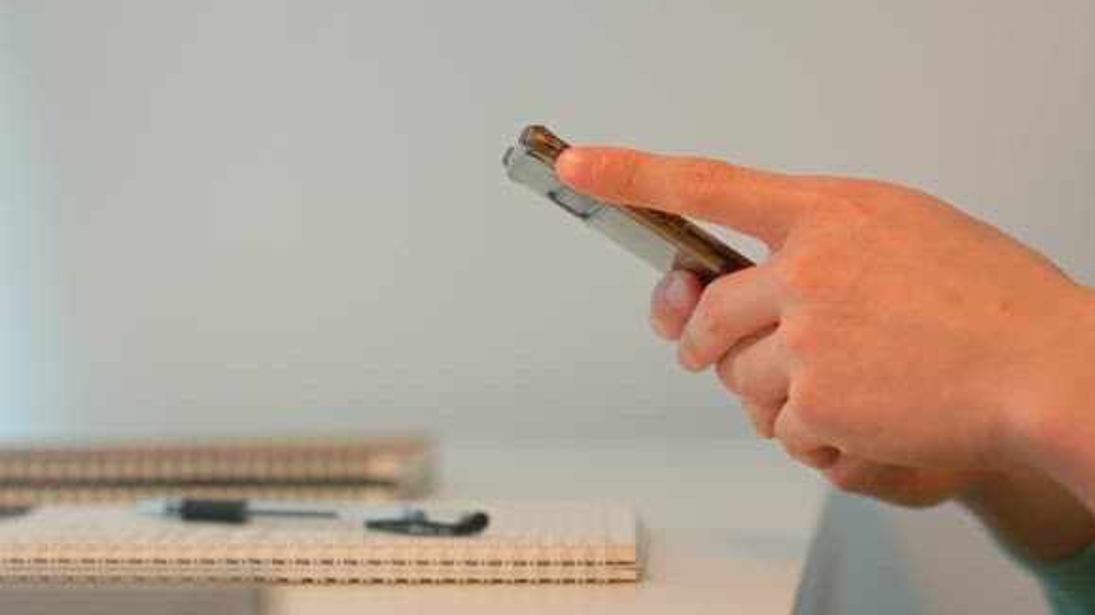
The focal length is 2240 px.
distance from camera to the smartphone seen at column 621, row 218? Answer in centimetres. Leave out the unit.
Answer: 75.0
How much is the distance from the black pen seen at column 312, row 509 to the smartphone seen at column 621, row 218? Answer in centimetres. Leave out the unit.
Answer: 20.2
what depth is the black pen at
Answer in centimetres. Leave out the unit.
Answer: 87.3
